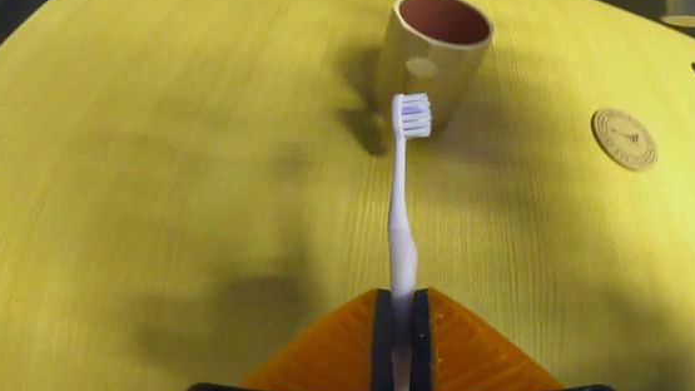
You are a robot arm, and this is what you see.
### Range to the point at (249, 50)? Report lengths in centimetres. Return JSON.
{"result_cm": 33.7}

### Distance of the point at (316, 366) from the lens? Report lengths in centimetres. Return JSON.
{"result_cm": 9.8}

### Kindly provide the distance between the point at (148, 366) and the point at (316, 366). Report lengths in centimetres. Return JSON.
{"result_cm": 16.8}

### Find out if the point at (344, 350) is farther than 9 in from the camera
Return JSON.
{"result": false}

